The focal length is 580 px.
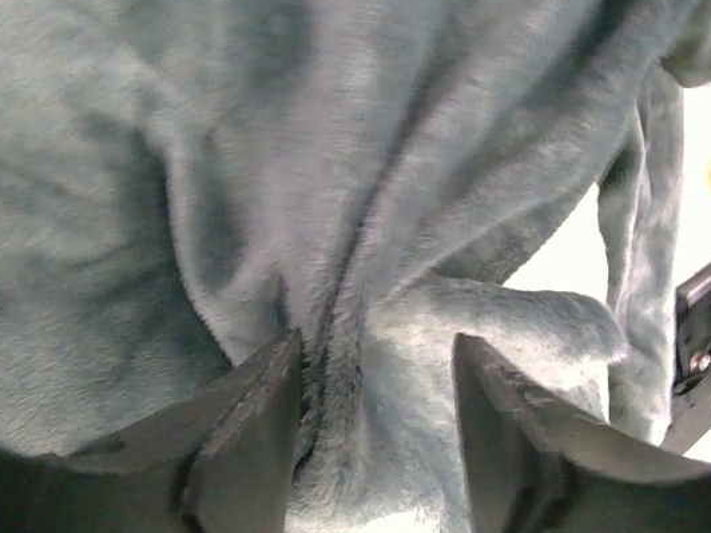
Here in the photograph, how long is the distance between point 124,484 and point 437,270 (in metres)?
0.16

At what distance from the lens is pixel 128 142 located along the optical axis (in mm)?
173

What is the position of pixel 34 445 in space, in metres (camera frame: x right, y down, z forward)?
(-0.090, 0.050, 0.164)

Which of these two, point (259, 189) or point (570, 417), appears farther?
point (259, 189)

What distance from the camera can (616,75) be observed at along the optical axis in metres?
0.20

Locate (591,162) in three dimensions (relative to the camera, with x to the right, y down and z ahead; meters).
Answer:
(0.083, -0.037, 0.197)

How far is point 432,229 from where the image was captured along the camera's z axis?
0.19 metres

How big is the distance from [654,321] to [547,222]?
0.24 m

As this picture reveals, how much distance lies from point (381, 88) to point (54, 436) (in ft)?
0.46

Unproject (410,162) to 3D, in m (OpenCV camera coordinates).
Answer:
(0.018, -0.033, 0.184)

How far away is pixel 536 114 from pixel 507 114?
0.45 inches

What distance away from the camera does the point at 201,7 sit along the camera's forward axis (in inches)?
6.84

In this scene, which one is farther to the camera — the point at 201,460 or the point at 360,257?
the point at 360,257

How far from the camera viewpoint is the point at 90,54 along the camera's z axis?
0.547 feet

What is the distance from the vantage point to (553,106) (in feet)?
0.65

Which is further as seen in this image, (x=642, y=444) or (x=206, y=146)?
(x=206, y=146)

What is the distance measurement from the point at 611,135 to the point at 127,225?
0.16m

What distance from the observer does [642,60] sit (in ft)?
0.67

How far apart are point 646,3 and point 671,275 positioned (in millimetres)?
257

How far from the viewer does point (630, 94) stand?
199mm

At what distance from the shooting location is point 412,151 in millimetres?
184
